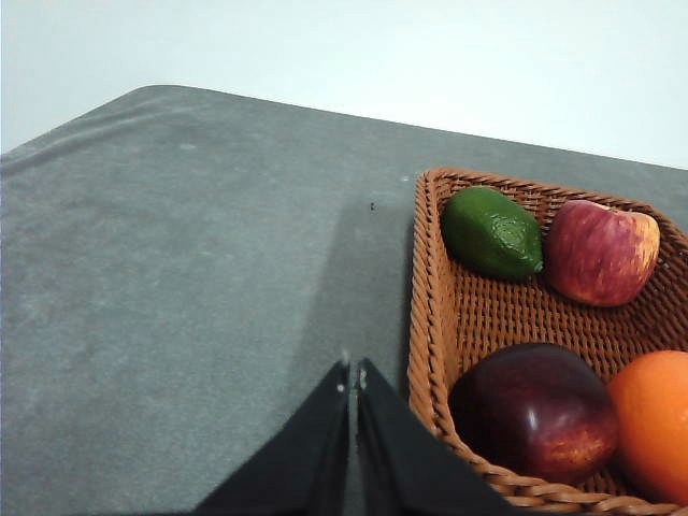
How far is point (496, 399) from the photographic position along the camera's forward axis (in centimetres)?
20.1

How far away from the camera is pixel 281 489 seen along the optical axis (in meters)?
0.07

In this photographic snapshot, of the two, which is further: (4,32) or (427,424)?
(4,32)

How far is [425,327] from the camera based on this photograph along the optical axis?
0.23 meters

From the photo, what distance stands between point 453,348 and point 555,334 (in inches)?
3.35

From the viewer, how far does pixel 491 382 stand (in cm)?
20.7

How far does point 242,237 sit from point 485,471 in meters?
0.28

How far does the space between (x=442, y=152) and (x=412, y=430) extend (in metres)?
0.58

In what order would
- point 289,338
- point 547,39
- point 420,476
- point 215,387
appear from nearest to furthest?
point 420,476
point 215,387
point 289,338
point 547,39

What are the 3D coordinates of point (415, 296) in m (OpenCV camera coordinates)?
(0.030, 0.020, 0.254)

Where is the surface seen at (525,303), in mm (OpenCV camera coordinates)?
(119, 33, 348)

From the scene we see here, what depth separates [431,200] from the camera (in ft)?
1.13

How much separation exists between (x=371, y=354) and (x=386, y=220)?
177 millimetres

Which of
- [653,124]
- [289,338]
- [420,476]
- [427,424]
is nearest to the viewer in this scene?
[420,476]

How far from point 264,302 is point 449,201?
158 millimetres

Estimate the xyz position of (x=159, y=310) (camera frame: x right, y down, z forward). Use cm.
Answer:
(-12.4, 3.3, 30.7)

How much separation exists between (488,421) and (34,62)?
807 millimetres

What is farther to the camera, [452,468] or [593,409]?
[593,409]

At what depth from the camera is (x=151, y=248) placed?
36.2cm

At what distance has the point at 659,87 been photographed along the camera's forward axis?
65.4 cm

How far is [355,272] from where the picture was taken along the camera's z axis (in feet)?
1.22

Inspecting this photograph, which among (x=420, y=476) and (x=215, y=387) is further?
(x=215, y=387)

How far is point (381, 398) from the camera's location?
0.10 metres
